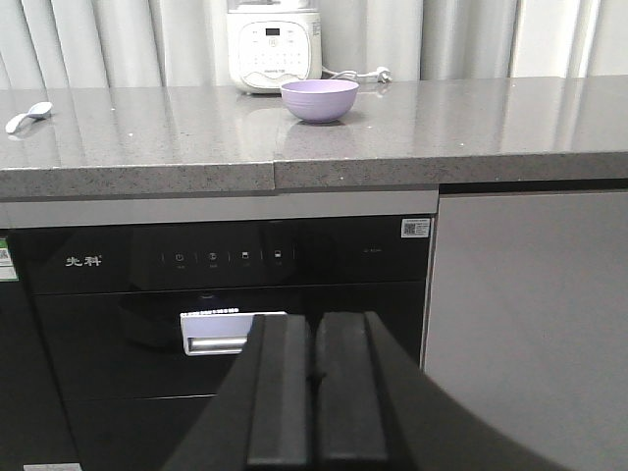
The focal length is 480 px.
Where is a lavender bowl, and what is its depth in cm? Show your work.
Pixel: (315, 100)
Opposite edges: (283, 101), (354, 101)
Apparent size = 354 − 283 = 71 px
Physical size ≈ 11.8 cm
Distance = focal length × physical size ÷ apparent size = 480 × 11.8 ÷ 71 = 79.8 cm
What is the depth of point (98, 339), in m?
0.756
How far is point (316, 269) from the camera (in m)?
0.712
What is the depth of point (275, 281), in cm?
72.0
